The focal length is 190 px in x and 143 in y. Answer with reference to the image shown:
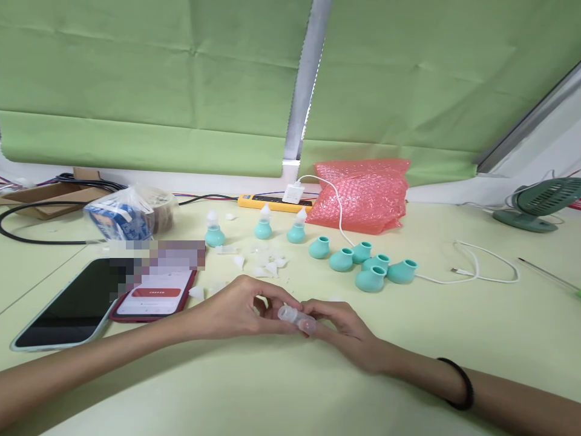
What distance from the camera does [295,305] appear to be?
203 mm

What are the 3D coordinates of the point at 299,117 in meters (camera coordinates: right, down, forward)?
(0.022, -0.360, 0.532)

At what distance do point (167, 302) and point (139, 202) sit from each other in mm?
202

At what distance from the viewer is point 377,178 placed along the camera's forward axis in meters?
0.467

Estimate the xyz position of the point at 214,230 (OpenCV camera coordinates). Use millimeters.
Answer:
(-139, 31, 338)

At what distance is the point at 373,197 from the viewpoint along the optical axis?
0.459 metres

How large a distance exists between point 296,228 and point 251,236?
99 millimetres

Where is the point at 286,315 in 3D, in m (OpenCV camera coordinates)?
(-0.005, 0.131, 0.195)

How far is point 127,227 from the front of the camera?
27.6cm

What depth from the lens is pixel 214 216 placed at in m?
0.317

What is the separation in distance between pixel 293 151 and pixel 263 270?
1.564 ft

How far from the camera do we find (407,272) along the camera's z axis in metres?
0.335

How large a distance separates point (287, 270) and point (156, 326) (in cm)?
21.4

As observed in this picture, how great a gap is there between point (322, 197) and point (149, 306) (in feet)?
1.405

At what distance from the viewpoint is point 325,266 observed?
0.358 metres

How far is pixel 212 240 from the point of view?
0.347 metres

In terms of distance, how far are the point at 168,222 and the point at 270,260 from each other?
0.230 metres

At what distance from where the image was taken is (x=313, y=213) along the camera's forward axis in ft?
1.587
